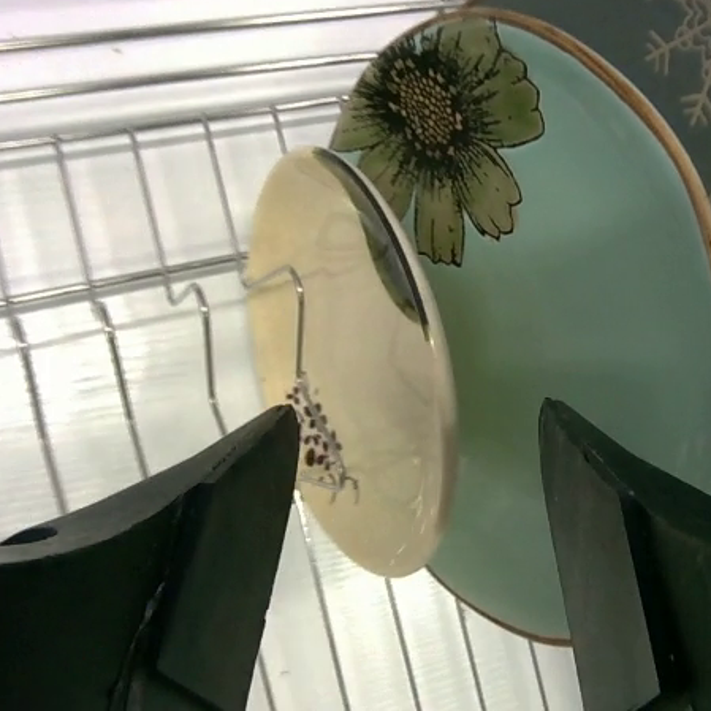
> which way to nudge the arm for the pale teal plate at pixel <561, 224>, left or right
right
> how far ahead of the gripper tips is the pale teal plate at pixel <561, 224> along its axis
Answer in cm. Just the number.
5.6
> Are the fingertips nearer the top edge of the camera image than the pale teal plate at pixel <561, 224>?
no
